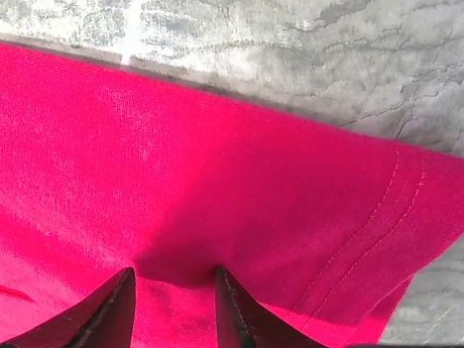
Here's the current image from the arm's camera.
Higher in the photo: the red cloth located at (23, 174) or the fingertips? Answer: the red cloth located at (23, 174)
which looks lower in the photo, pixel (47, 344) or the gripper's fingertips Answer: pixel (47, 344)
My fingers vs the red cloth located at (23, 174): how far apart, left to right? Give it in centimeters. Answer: 4.9 centimeters to the left
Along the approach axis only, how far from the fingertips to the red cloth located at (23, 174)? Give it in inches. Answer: 0.6 inches
